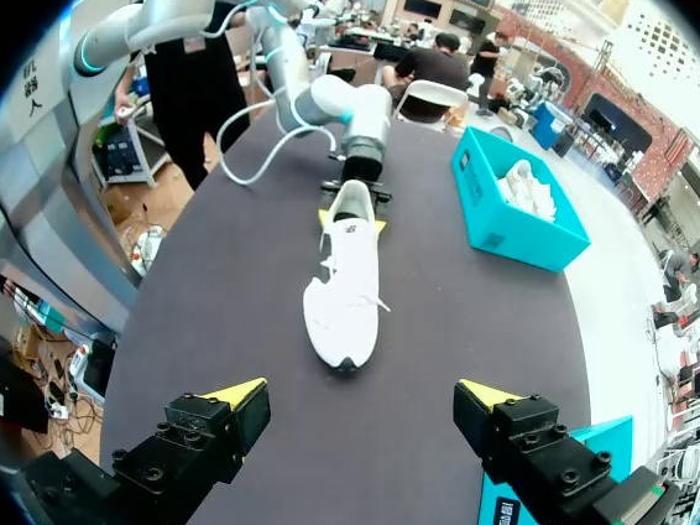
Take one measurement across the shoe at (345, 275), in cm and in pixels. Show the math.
Actual size ~ 9.9 cm
Edges: (311, 281), (378, 270)
Size in pixels = sqrt((378 - 311)**2 + (281 - 270)**2) = 68 px
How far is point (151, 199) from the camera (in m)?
1.378
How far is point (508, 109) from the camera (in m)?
3.638
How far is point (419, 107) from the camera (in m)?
1.494
